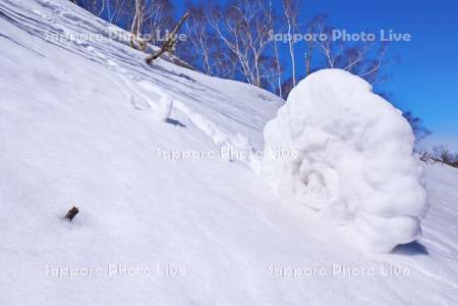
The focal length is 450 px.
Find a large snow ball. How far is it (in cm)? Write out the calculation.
Position in the image: (347, 159)
Opposite edges: (292, 90), (414, 239)
Apparent size = √((414 − 292)² + (239 − 90)²) = 193 px
Actual size ≈ 70.0 cm
Distance from the camera = focal length × actual size / apparent size = 450 × 70.0 / 193 = 163.2 cm
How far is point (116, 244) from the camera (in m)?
1.249
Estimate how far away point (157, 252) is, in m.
1.270
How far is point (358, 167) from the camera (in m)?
1.607
